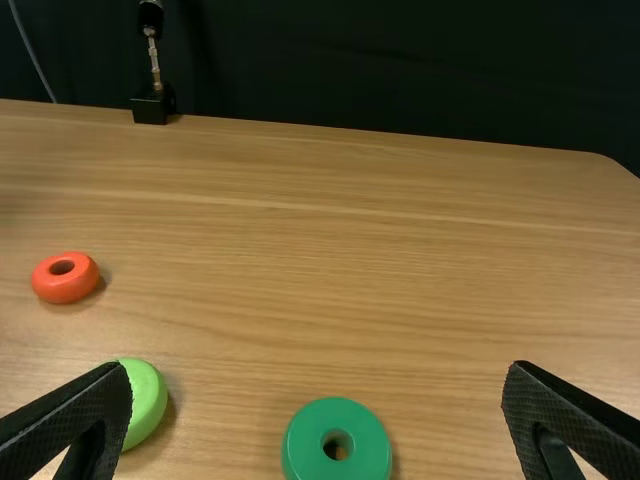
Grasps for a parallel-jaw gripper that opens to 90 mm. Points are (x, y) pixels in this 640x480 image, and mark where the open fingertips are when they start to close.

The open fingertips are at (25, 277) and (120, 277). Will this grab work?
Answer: Yes

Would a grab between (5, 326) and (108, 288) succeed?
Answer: No

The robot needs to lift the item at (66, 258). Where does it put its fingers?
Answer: [[19, 301], [114, 268]]

